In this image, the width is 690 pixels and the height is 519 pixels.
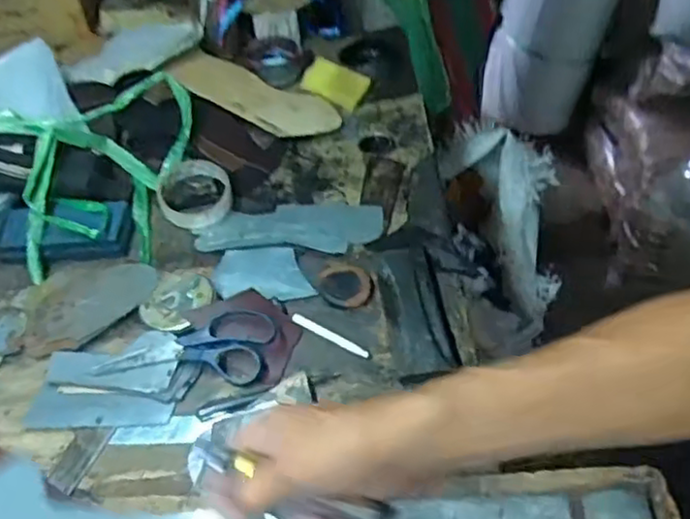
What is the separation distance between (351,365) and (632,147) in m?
1.460

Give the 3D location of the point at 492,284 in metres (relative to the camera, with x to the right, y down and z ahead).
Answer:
(0.225, 0.039, 1.062)

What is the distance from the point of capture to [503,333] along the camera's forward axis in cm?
96.8

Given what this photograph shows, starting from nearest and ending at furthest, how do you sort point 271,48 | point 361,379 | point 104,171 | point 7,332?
1. point 361,379
2. point 7,332
3. point 104,171
4. point 271,48

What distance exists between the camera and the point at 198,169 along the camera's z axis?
83.2 centimetres

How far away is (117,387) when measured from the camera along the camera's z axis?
25.11 inches

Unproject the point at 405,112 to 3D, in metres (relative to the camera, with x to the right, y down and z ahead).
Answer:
(0.078, -0.191, 0.908)

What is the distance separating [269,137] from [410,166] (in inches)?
7.54

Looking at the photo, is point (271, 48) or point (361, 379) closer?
point (361, 379)

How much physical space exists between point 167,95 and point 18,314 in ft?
1.090

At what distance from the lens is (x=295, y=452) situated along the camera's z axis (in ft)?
1.315

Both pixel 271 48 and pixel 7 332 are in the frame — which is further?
pixel 271 48

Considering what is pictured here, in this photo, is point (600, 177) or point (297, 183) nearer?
point (297, 183)

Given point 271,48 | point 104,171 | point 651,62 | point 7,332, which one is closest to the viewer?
point 7,332

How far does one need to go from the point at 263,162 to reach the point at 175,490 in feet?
1.459

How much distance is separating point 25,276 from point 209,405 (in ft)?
1.007

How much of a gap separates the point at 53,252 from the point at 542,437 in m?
0.603

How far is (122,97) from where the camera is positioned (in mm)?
851

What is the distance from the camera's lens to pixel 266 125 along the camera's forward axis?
2.881 ft

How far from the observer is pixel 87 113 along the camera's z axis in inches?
33.32

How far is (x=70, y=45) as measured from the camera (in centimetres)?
108.1

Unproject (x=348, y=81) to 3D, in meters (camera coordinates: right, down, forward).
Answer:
(0.004, -0.240, 0.939)

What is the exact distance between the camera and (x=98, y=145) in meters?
0.828
